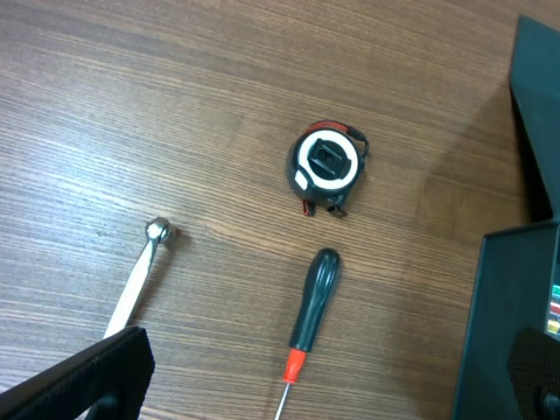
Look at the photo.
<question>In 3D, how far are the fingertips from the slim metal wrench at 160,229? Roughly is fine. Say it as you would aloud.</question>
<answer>Nineteen centimetres</answer>
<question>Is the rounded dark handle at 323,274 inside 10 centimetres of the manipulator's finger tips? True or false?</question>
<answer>False</answer>
